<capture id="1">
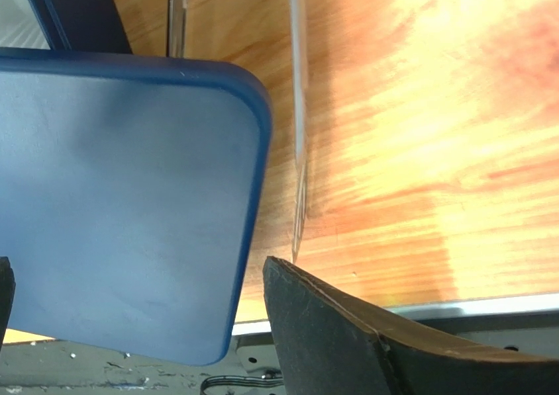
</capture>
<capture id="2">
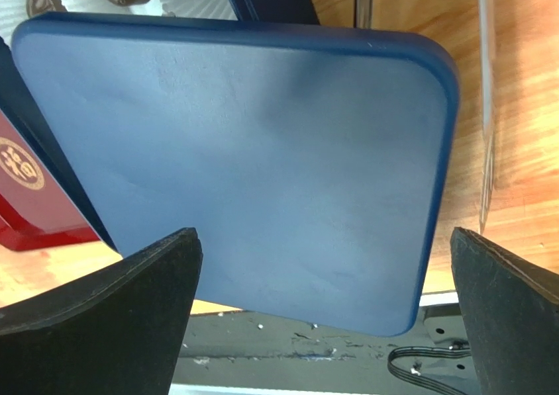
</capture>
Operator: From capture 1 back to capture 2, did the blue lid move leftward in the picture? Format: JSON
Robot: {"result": "no"}
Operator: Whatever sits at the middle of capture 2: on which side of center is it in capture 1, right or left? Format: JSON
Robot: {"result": "left"}
